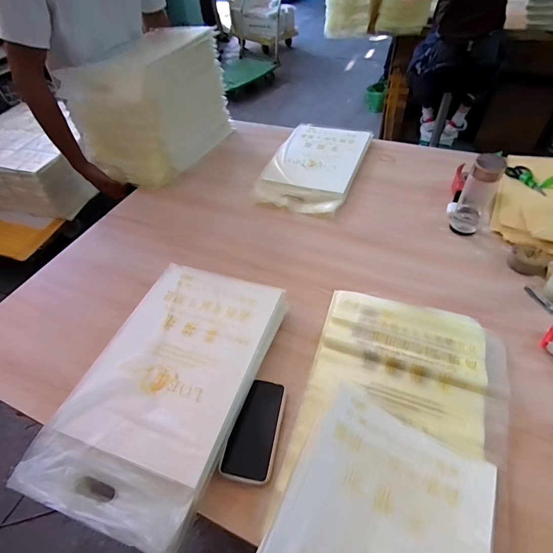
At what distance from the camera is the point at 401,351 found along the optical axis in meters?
0.652

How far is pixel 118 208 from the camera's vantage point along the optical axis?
1.036m

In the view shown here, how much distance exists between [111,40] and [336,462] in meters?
1.239

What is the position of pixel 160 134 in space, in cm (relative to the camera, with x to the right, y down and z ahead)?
(-34.7, -42.2, 102.6)

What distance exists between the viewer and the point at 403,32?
196.1 cm

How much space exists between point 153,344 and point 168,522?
0.284m

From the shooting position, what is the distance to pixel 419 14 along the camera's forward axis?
1842 mm

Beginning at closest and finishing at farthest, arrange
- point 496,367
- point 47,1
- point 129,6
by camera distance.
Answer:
1. point 496,367
2. point 47,1
3. point 129,6

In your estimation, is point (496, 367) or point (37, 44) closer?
point (496, 367)

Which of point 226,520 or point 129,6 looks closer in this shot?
point 226,520

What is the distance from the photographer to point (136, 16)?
1067mm

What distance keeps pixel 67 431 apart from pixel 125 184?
0.808 m

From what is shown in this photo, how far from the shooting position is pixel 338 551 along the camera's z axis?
1.348ft

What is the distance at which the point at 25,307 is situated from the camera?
35.21 inches

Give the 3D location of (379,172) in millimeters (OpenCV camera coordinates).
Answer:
(306, -309, 1028)

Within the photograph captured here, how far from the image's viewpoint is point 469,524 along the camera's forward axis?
0.457 metres

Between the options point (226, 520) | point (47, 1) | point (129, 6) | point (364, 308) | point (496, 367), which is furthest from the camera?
point (129, 6)

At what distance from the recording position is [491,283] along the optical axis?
78.9 centimetres

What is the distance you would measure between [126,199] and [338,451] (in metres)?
0.922

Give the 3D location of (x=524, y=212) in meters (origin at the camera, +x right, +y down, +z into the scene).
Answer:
(0.625, -0.160, 0.867)

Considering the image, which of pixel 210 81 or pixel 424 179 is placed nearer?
pixel 424 179

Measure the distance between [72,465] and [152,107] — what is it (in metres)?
0.882

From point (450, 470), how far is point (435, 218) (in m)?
0.606
